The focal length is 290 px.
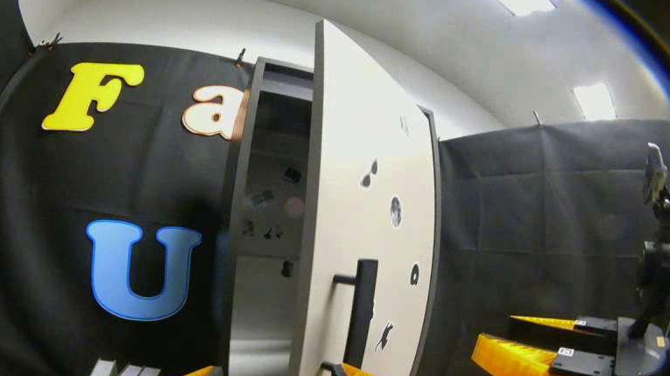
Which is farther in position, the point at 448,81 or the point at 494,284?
the point at 448,81

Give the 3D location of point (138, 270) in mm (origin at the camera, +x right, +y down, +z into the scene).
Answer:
(-518, 234, 580)

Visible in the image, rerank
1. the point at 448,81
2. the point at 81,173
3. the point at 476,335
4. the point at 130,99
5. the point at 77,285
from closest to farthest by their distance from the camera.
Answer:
the point at 77,285 → the point at 81,173 → the point at 130,99 → the point at 476,335 → the point at 448,81

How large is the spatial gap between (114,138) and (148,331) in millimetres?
651

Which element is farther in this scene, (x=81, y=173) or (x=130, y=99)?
(x=130, y=99)

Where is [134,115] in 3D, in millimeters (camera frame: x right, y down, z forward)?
(-577, -285, 668)

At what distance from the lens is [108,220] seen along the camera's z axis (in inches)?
22.16

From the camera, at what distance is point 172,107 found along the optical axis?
750 millimetres

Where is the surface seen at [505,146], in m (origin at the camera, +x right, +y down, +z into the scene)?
(0.828, -0.266, 1.163)

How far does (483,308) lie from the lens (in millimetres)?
1011

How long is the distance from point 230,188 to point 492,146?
1266 millimetres

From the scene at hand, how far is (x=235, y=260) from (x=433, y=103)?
1.697 m

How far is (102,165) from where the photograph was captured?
0.582 metres

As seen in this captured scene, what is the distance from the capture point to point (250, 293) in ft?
1.992

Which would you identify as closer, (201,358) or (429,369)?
(201,358)

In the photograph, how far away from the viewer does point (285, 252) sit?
2.254ft

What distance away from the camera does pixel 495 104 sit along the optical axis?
6.632 feet

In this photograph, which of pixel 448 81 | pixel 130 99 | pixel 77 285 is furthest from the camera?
pixel 448 81

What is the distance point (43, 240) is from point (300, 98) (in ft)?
2.524

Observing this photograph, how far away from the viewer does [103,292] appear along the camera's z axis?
500 mm

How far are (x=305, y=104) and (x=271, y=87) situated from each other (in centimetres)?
8.0

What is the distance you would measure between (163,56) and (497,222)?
1.525 meters

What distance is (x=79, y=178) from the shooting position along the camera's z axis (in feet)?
1.748
